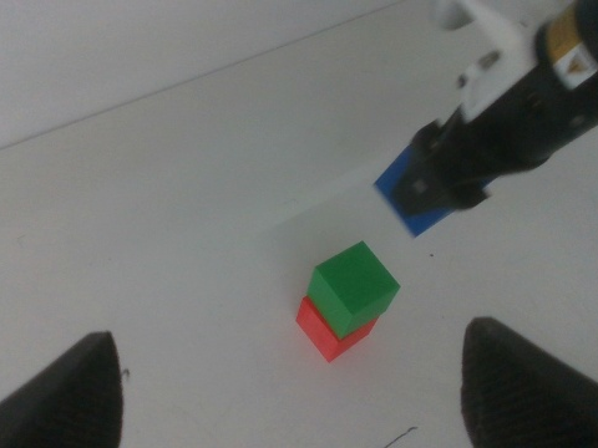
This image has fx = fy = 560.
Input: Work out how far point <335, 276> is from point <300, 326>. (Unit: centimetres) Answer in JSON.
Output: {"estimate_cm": 12.0}
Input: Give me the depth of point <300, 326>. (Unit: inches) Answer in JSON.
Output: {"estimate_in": 21.1}
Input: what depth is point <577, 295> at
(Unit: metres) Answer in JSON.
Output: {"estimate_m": 0.577}
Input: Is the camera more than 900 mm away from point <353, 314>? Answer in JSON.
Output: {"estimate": false}
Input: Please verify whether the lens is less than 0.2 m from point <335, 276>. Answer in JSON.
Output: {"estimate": false}
